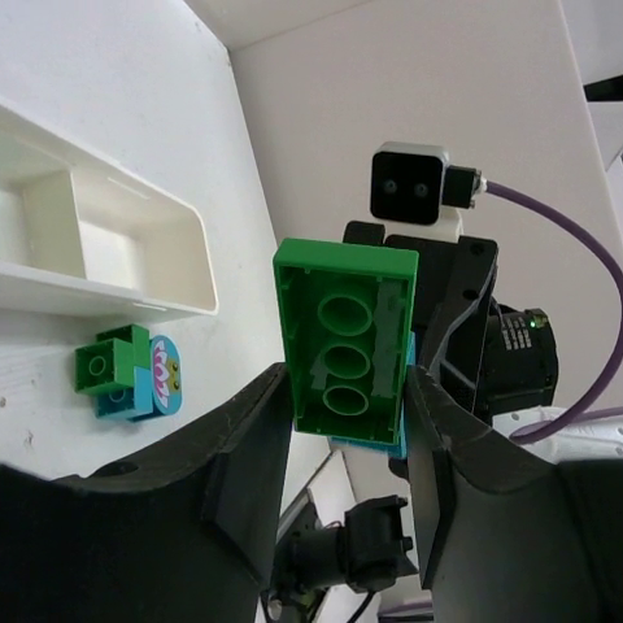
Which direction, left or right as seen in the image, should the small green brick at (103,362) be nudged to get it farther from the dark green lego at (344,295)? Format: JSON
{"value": "left"}
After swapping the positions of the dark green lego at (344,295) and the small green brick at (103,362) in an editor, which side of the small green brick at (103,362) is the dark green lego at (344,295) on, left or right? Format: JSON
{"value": "left"}
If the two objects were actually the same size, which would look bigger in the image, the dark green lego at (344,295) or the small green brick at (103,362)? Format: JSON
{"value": "the dark green lego"}
